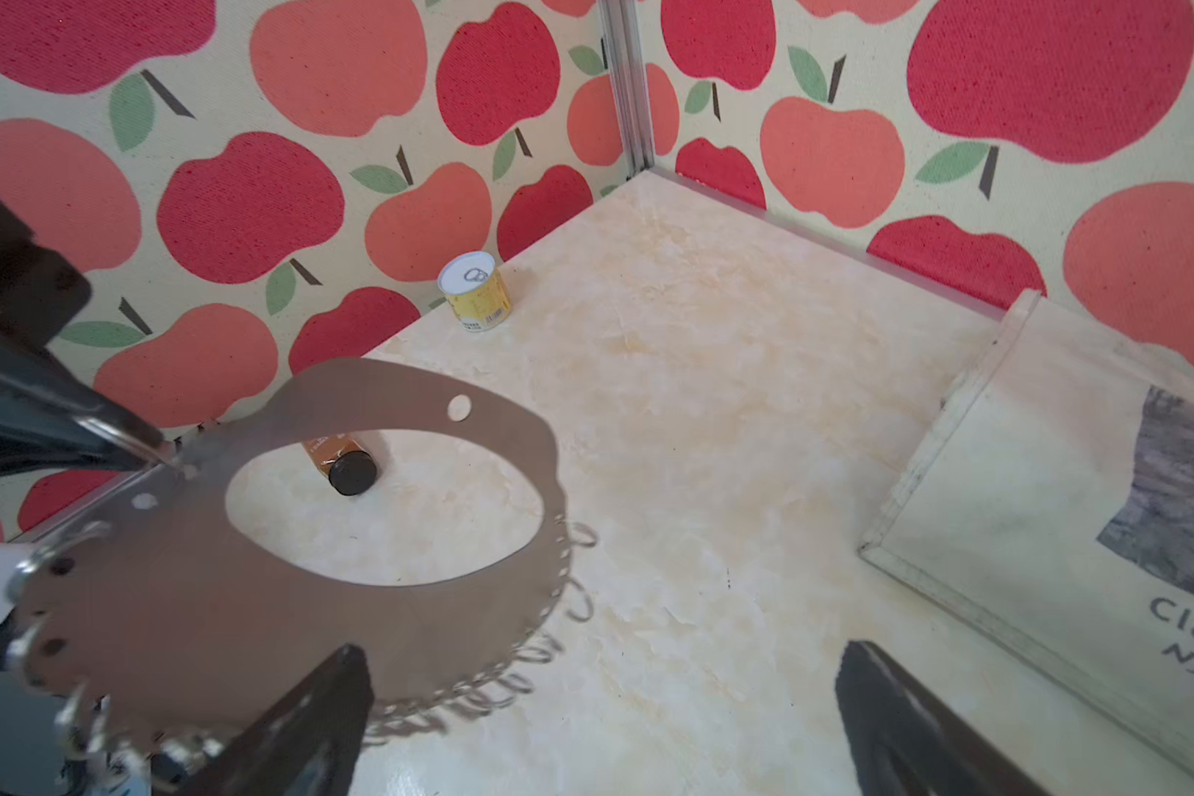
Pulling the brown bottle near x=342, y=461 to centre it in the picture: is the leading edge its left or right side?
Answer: Right.
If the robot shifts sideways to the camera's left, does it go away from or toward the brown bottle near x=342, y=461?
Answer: Toward.
